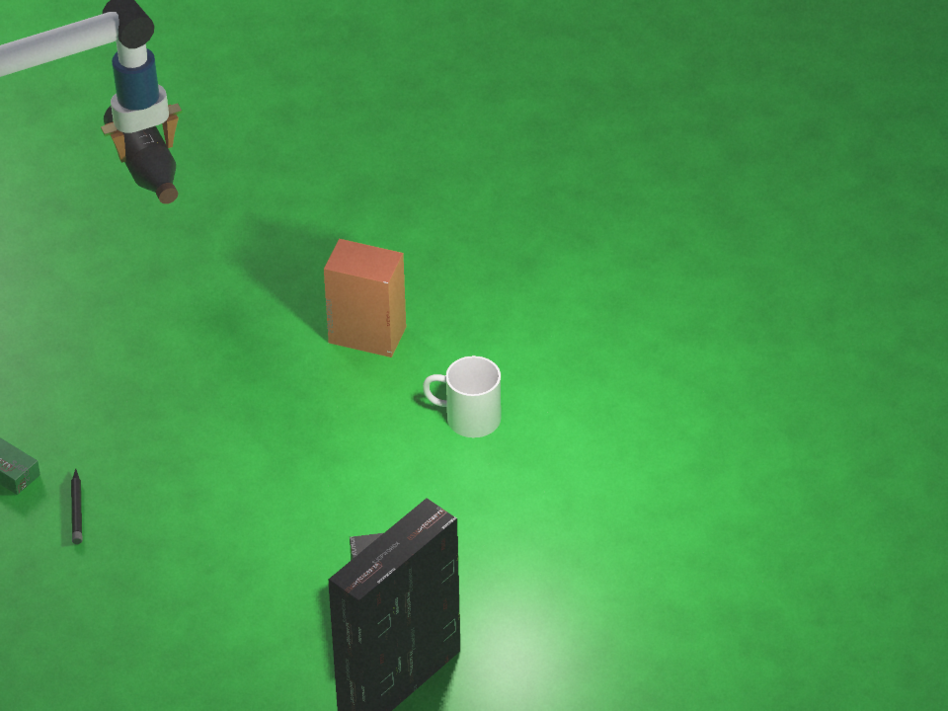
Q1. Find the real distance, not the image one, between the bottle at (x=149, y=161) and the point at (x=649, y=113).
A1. Around 88 centimeters.

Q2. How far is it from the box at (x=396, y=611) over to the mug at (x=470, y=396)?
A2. Around 51 centimeters.

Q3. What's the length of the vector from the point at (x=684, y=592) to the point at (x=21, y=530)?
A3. Around 95 centimeters.

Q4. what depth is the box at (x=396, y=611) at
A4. Around 432 centimeters.

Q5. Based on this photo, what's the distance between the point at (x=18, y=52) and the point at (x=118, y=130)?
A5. Around 27 centimeters.

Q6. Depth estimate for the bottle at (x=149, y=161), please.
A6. Around 486 centimeters.

